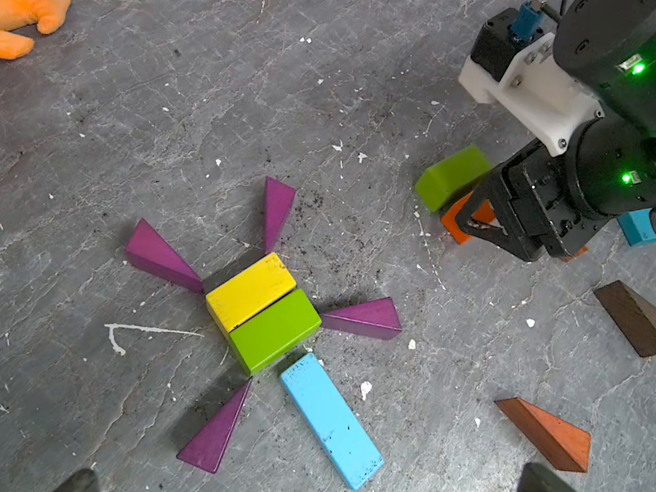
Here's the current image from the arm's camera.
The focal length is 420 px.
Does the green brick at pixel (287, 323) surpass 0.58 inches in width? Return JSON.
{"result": true}
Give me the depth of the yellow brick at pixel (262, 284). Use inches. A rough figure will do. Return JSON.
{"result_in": 12}
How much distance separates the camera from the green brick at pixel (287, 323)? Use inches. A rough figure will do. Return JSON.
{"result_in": 11}
